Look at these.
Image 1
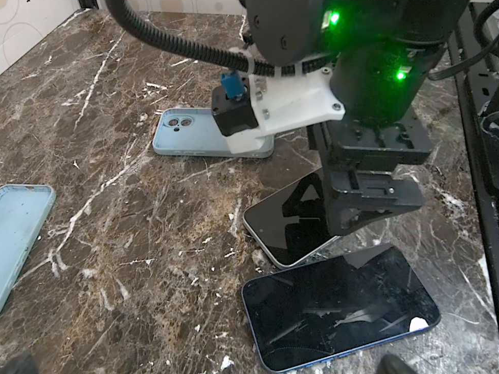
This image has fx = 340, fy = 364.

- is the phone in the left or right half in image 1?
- right
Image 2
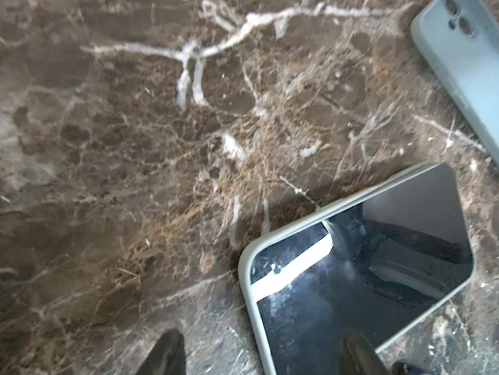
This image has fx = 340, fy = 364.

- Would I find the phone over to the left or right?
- right
